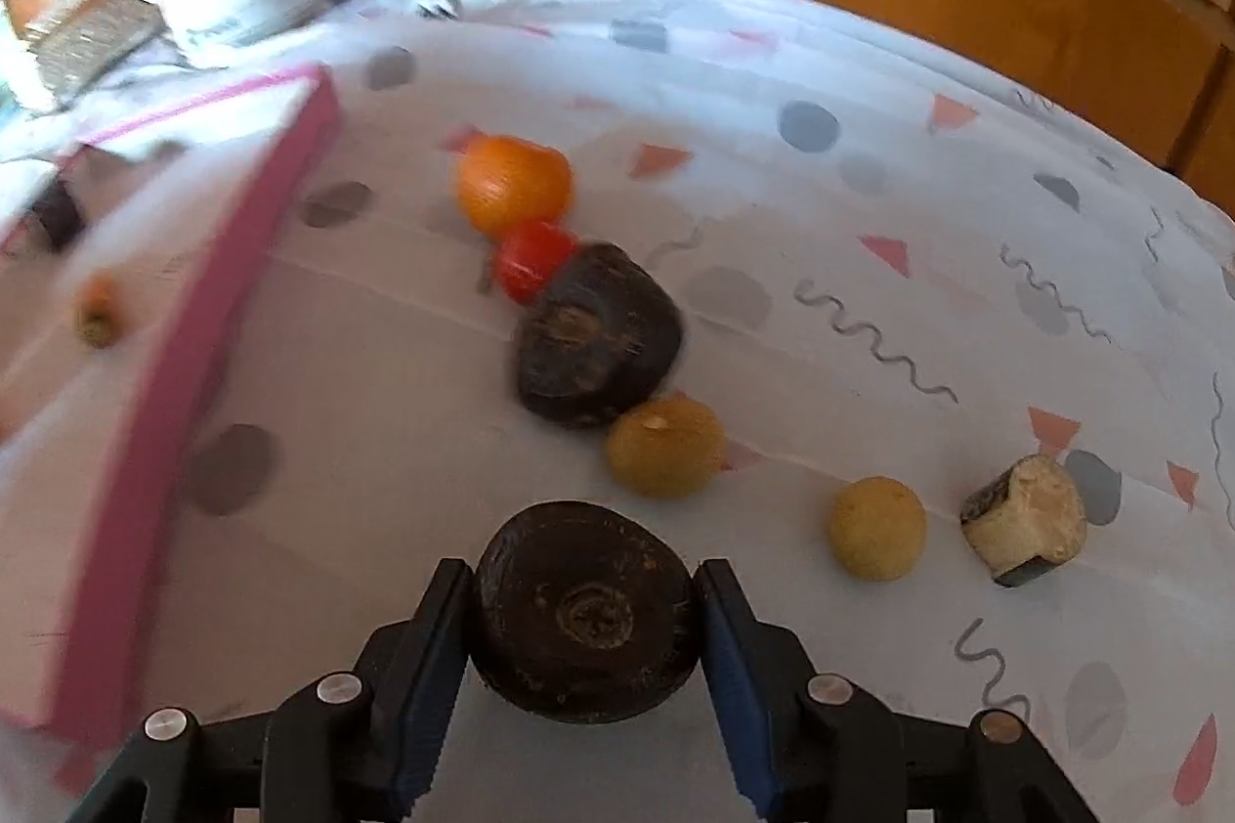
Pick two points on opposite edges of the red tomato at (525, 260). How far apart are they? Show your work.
Physical span: about 2.6 cm
Edges: (502, 288), (556, 225)
Apparent span = sqrt((556 - 502)^2 + (288 - 225)^2) = 83 px
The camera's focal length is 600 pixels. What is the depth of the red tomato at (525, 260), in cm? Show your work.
Distance = focal length * physical span / apparent span = 600 * 2.6 / 83 = 18.8 cm
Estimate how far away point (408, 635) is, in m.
0.089
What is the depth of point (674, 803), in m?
0.111
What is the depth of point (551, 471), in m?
0.158
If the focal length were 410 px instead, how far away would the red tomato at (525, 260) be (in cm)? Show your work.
Distance = focal length * physical span / apparent span = 410 * 2.6 / 83 = 12.8 cm
